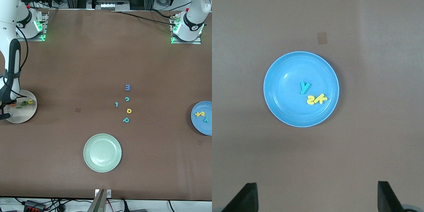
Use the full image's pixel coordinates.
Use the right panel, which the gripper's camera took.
### Does the width of the blue plate at (282,107) exceed 0.3m?
Nope.

